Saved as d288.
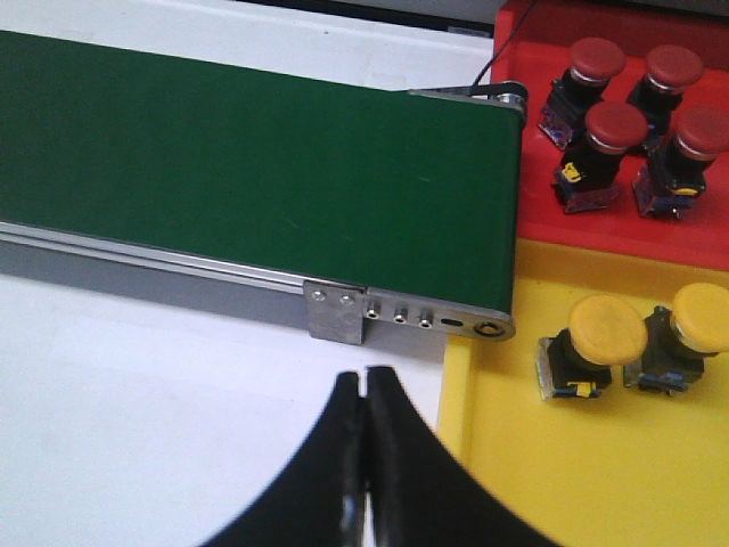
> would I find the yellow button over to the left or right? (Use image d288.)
Right.
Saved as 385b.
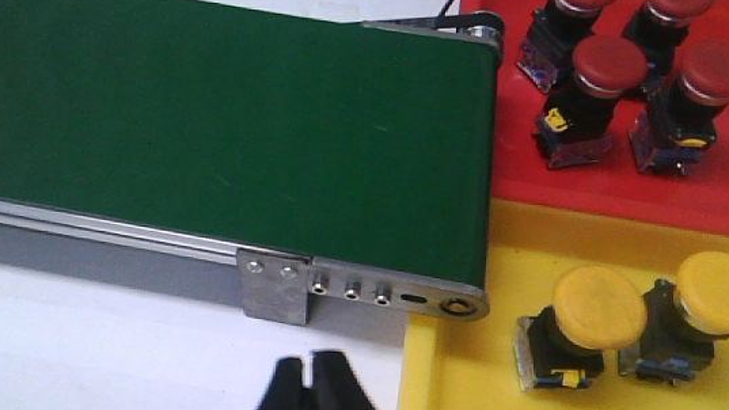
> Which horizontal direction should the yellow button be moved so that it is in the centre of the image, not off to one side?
Left.
